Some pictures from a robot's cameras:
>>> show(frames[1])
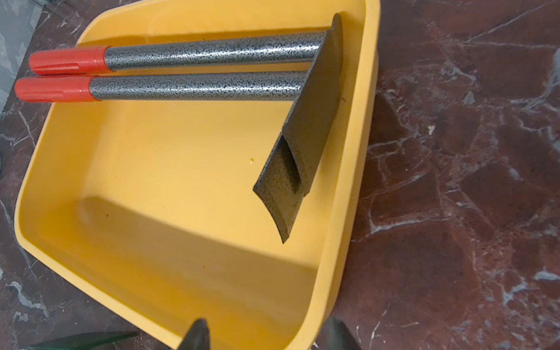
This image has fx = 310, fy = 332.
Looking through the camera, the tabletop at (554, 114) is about 0.19 m away.
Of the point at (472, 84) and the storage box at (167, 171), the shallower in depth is the point at (472, 84).
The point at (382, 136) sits 0.24 m from the camera.
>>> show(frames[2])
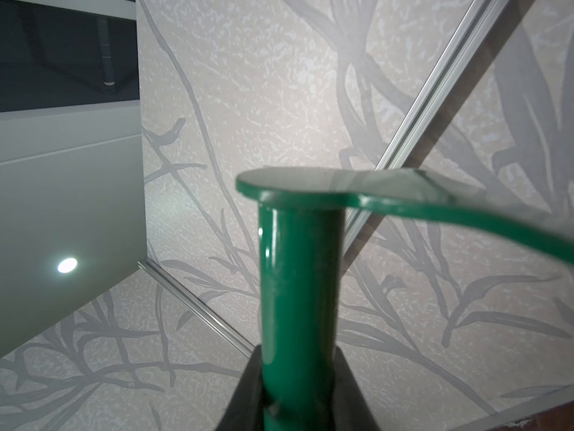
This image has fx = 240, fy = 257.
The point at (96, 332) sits 0.70 m from the camera.
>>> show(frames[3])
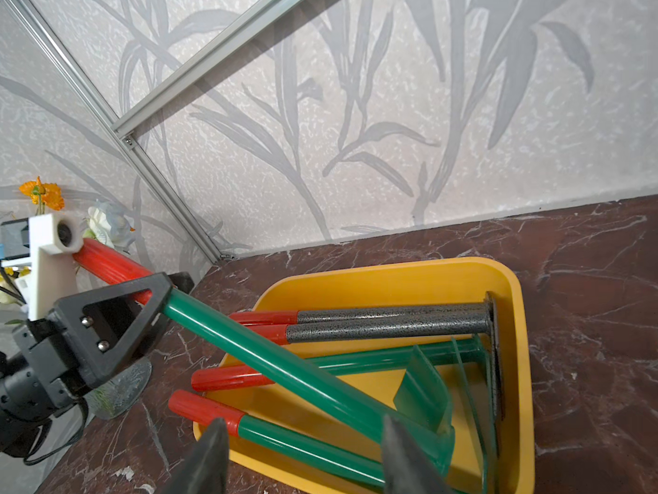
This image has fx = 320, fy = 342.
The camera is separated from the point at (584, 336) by 0.33 m.
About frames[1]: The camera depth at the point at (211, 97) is 0.26 m.
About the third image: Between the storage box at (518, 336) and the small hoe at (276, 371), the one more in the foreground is the small hoe.
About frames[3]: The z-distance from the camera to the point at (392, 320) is 0.37 m.
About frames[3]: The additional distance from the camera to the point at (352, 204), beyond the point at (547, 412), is 0.34 m.
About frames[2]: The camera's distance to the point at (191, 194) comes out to 0.63 m.
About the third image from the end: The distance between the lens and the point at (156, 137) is 0.35 m.
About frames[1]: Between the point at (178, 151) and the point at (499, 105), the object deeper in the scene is the point at (178, 151).
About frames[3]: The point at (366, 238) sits 0.62 m from the camera.
